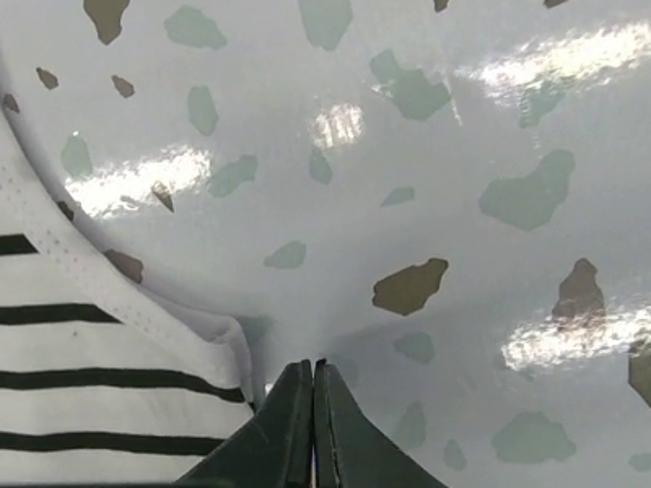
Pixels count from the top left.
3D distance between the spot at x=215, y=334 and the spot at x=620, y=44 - 114 mm
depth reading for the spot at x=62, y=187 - 162 mm
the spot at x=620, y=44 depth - 140 mm
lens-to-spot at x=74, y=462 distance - 172 mm
